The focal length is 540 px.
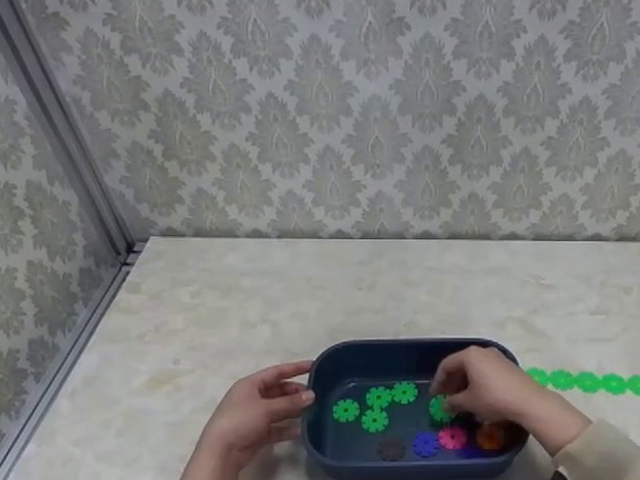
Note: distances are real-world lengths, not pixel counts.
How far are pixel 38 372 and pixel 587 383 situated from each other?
739mm

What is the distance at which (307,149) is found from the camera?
82.4cm

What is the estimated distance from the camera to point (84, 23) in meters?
0.77

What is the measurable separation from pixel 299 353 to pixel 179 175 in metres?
0.35

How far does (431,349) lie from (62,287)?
547 millimetres

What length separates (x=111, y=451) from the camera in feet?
2.16

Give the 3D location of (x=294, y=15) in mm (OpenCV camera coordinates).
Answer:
(-27, -272, 703)

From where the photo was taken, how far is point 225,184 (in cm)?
89.4

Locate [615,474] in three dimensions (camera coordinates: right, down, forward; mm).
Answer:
(252, 201, 418)

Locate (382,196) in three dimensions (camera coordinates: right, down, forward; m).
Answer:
(0.097, -0.068, 0.855)

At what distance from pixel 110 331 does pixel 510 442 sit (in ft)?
1.84

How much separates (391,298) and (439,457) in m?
0.26

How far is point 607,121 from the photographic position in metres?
0.71

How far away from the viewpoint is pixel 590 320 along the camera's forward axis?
69.9 centimetres

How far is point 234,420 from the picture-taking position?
0.54 metres

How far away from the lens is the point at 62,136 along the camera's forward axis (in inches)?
33.66

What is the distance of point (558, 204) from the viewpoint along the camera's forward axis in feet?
2.64
